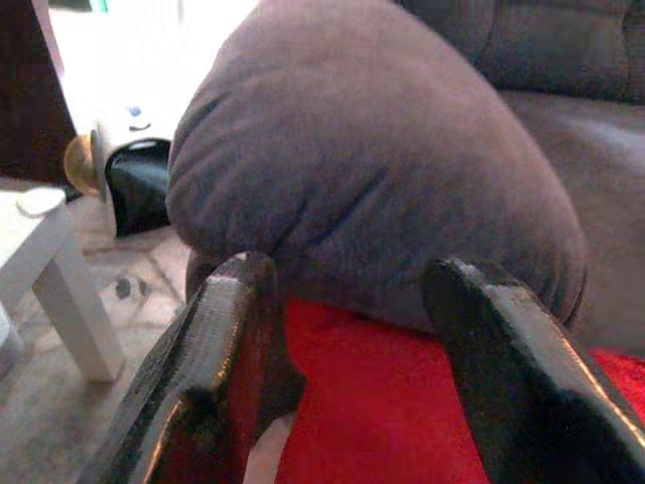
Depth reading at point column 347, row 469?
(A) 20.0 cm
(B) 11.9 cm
A

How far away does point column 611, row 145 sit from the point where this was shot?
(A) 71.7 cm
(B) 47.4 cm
B

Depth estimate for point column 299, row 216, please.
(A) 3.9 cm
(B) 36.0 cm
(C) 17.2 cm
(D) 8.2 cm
C

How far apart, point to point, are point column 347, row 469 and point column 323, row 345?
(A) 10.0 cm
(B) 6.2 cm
B

